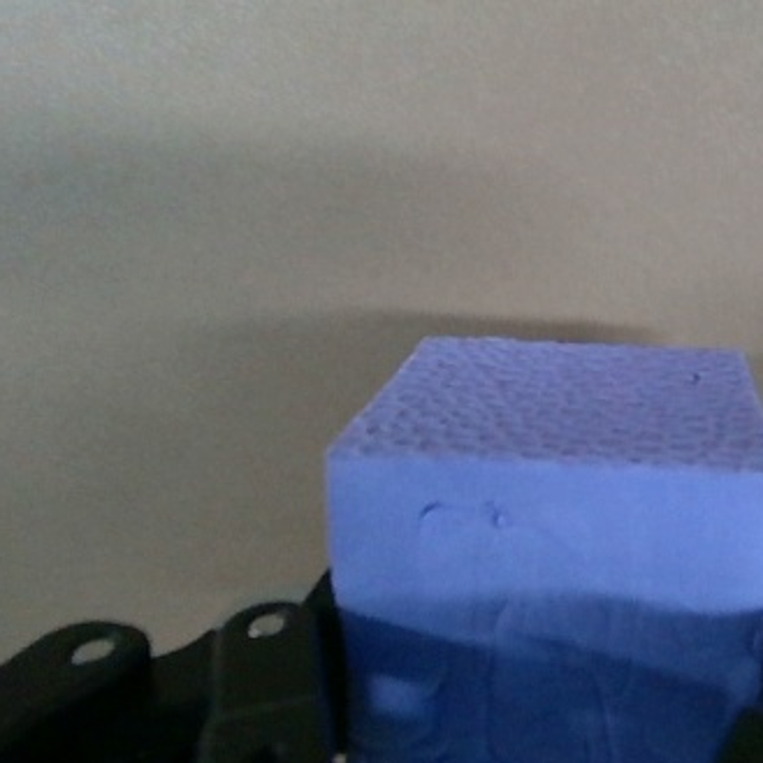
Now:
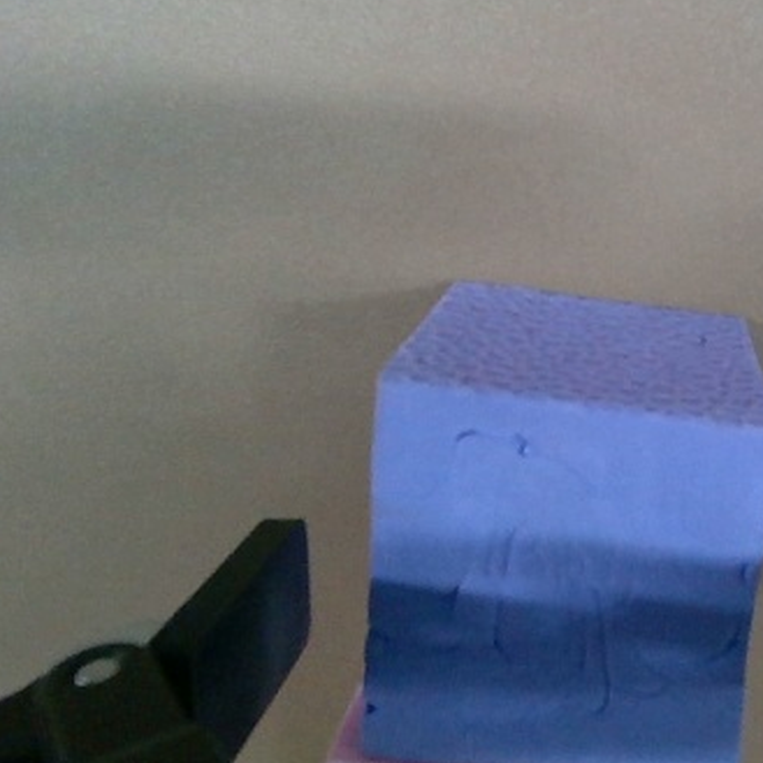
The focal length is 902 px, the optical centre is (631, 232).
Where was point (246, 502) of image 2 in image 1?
out of view
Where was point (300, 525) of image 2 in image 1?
on the gripper
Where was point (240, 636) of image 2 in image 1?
on the gripper
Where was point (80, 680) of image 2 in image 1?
on the gripper
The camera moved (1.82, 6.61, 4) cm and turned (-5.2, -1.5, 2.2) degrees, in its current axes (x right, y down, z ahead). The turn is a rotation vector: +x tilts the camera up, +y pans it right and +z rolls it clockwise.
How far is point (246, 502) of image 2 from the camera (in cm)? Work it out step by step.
In image 1: out of view, so can't triangulate
Depth by eye ≈ 18.9 cm
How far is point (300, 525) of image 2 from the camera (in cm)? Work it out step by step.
In image 1: it moves with the camera, so can't triangulate
Depth by eye ≈ 14.6 cm
